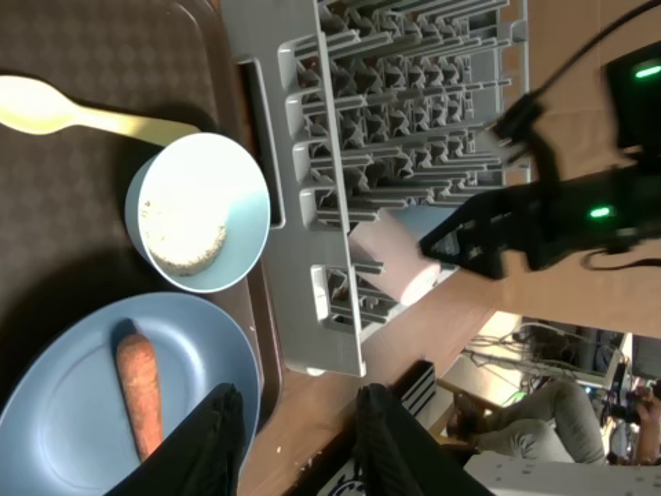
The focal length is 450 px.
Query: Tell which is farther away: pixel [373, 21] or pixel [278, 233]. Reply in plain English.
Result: Pixel [373, 21], it's more distant.
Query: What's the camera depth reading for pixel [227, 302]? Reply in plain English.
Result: The camera is 409 mm from pixel [227, 302].
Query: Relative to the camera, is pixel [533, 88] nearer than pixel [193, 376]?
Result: No
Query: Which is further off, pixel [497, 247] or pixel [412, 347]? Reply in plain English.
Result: That's pixel [412, 347].
